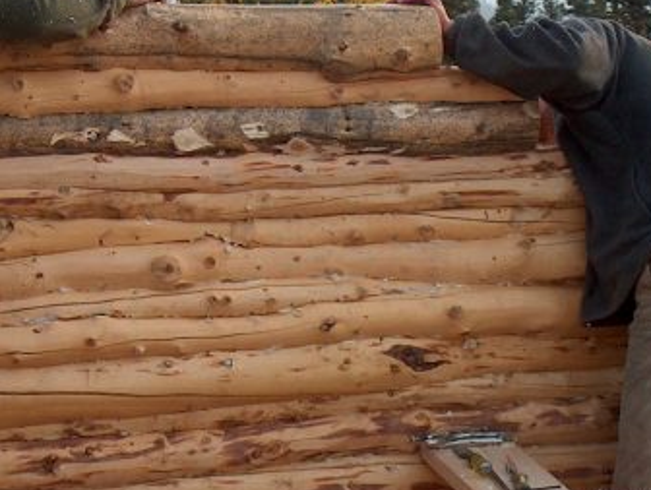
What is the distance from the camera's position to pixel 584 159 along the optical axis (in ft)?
16.6

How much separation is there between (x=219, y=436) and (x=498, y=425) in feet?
3.15

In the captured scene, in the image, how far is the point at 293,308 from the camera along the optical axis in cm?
474

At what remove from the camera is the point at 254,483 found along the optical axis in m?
4.74

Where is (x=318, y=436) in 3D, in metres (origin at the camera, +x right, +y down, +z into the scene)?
(-0.02, 0.62, 4.82)

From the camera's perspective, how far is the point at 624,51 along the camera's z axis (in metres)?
4.99

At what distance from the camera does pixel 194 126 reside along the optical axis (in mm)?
4662

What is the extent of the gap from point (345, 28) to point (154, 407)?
53.8 inches

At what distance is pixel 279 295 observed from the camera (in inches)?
186

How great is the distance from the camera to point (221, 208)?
4.68 metres

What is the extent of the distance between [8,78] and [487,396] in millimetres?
1903

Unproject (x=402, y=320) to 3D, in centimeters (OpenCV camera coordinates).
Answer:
(25, 25, 486)

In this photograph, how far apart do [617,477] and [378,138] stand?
4.46 feet

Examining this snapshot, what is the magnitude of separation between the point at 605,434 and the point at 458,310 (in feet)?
2.33

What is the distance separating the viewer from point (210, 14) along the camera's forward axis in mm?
4641

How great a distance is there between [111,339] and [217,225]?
0.51 meters

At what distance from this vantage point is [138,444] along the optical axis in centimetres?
462

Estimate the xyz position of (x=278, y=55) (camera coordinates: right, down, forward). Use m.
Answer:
(-0.15, -0.62, 4.76)
